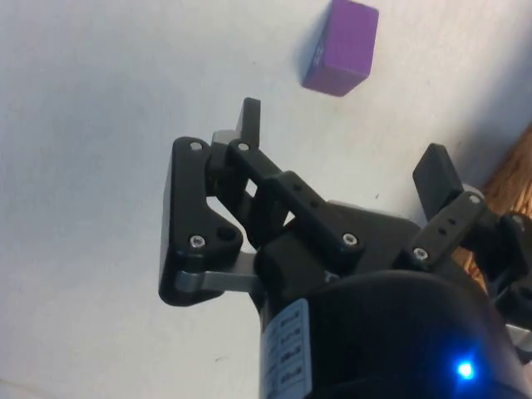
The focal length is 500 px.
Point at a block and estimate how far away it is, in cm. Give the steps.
Position in the image: (339, 45)
Edge pixels: (319, 40), (372, 59)
Span in the image = √((372 − 319)² + (59 − 40)²) = 56 px
Actual span ≈ 3.4 cm
Depth = focal length × actual span / span in the image = 500 × 3.4 / 56 = 30.4 cm
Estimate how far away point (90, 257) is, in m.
0.424
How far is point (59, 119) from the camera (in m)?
0.342
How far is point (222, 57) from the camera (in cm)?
31.8
